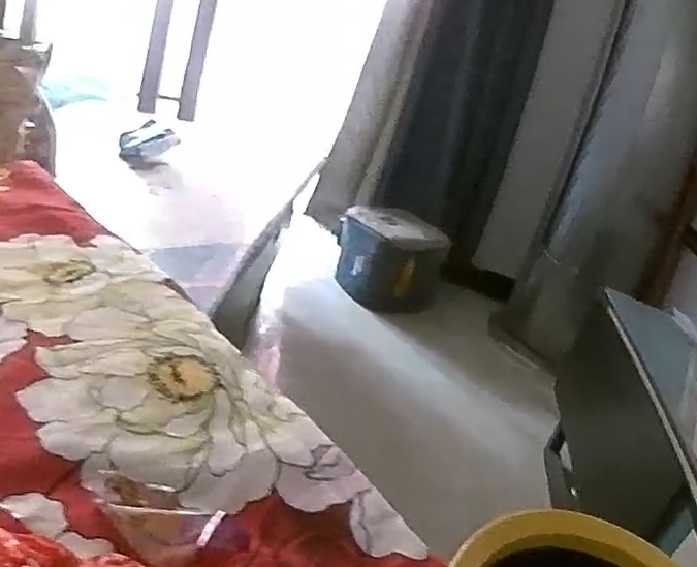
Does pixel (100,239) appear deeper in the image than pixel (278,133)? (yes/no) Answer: no
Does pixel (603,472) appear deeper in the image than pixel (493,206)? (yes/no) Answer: no
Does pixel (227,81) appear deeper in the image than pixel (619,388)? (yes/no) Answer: yes
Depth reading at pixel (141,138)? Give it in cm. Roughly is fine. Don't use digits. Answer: one hundred twenty-five centimetres
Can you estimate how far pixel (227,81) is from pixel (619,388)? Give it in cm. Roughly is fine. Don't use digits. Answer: two hundred thirteen centimetres
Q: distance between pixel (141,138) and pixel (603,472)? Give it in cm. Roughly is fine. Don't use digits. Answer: one hundred ten centimetres
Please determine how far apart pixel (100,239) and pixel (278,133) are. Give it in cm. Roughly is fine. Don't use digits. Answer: two hundred twenty-five centimetres
